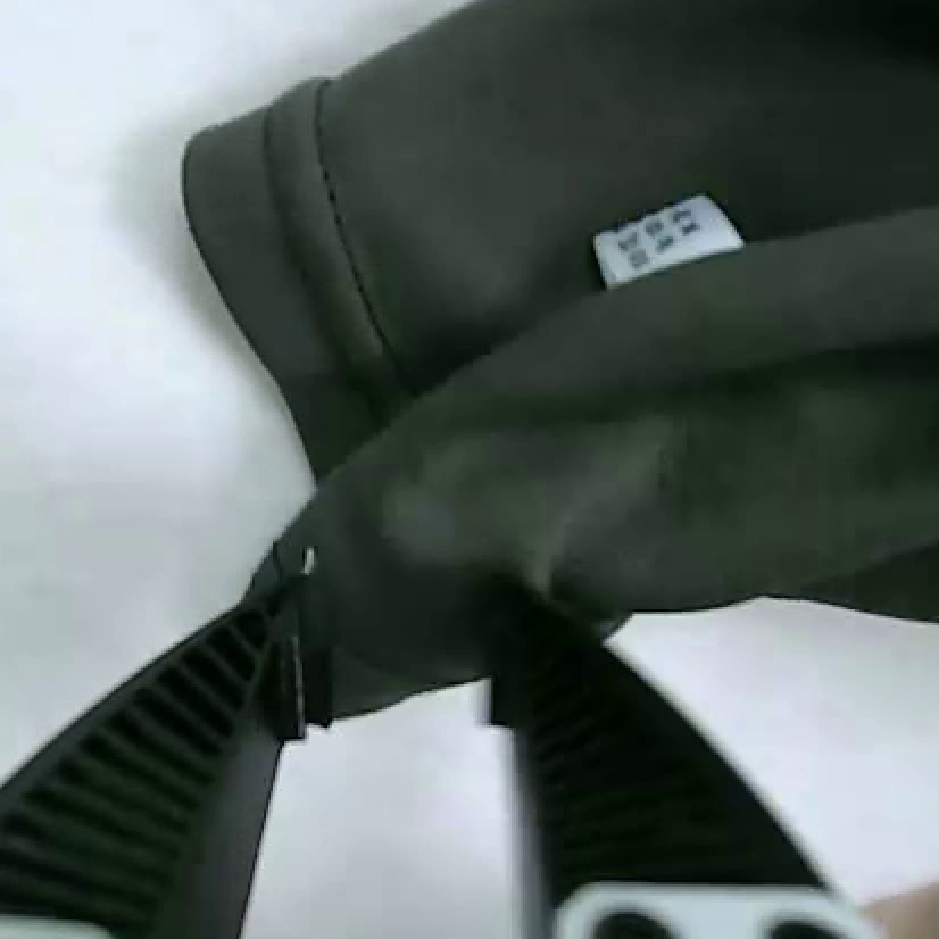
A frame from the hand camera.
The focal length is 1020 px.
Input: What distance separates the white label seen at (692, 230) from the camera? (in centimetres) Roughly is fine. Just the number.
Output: 13
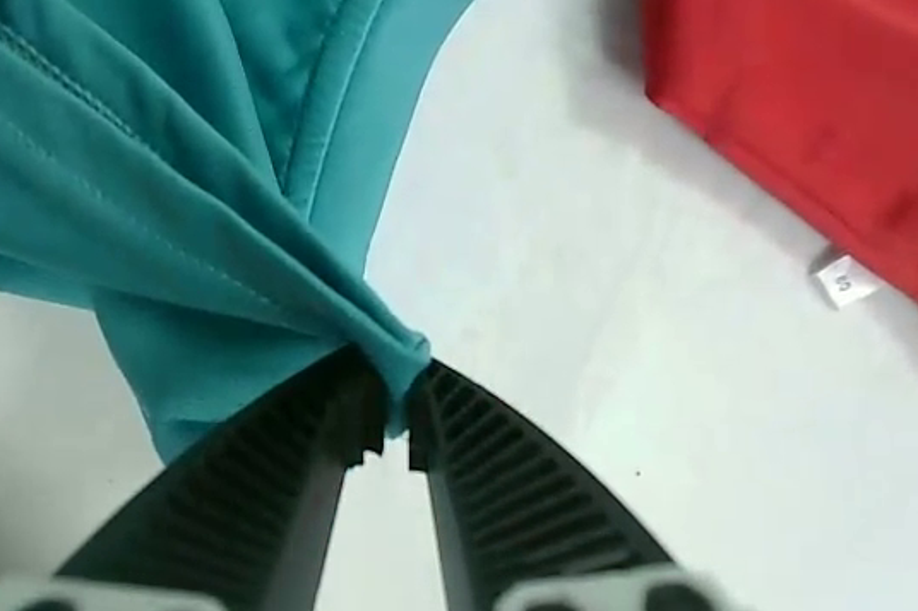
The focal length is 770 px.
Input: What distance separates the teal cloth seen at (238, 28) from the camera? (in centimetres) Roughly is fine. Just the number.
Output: 17
